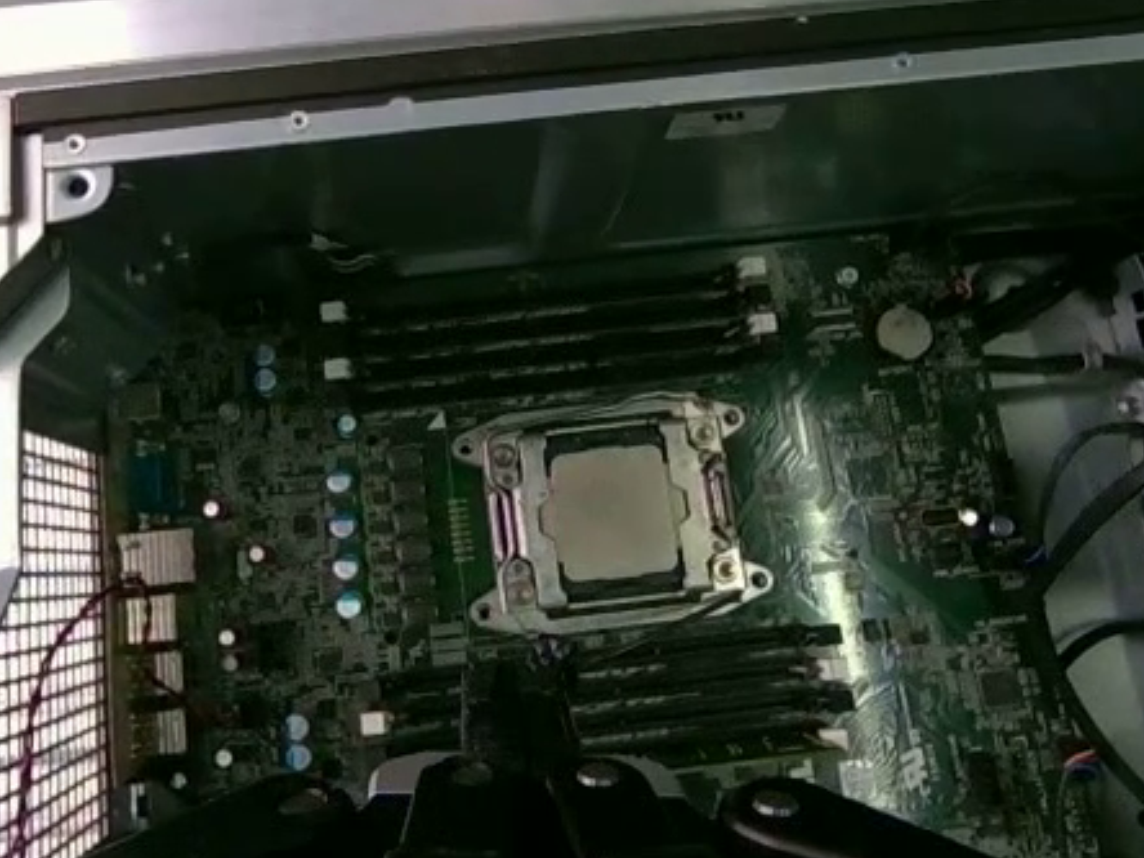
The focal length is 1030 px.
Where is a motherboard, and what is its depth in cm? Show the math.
Position in the image: (727, 454)
Opposite edges: (127, 611), (1029, 556)
Span in pixels = sqrt((1029 - 127)^2 + (611 - 556)^2) = 904 px
Actual span ≈ 30.1 cm
Depth = focal length * actual span / span in pixels = 1030 * 30.1 / 904 = 34.3 cm
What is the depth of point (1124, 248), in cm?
38.0
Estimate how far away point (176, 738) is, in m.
0.323
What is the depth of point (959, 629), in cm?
34.7
